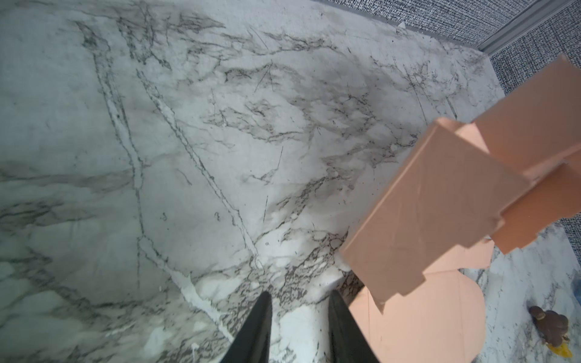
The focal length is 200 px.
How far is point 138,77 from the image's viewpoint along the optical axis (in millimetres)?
154

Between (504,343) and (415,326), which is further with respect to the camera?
(504,343)

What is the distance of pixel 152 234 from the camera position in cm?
13.3

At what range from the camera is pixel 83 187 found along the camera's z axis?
12.4cm

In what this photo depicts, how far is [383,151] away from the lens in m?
0.256

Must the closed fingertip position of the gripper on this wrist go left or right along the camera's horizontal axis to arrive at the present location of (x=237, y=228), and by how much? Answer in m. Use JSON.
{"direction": "left", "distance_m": 0.046}

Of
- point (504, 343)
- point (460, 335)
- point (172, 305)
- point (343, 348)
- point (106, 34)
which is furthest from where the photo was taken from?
point (504, 343)

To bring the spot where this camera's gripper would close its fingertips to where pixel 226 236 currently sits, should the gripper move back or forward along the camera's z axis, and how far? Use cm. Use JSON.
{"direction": "forward", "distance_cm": 5.7}

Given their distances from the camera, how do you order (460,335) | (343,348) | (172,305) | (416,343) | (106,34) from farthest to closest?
(460,335)
(416,343)
(106,34)
(172,305)
(343,348)

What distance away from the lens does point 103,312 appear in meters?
0.115

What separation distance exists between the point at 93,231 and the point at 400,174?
178 mm

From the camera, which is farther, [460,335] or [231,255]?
[460,335]

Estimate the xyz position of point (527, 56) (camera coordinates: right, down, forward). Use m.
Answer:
(0.578, -0.305, 0.509)

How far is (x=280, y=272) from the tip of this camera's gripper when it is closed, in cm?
7.1

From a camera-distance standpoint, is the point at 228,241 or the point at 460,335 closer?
the point at 228,241

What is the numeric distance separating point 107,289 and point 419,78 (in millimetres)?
439

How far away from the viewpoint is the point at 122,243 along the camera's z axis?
12.6 cm

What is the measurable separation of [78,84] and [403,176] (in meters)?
0.213

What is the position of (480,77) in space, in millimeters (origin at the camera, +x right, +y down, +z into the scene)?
(413, -228, 457)

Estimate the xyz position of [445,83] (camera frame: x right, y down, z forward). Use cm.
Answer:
(27.2, -17.5, 37.1)

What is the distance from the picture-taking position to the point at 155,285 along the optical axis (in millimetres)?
127

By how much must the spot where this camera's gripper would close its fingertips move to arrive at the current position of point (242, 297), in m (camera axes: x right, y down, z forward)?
(-0.039, 0.026, 0.052)

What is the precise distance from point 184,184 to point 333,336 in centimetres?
13.1

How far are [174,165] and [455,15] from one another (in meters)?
0.598

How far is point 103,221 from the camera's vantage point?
12.5 cm

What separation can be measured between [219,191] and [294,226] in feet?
0.225

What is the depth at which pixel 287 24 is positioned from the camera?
235 mm
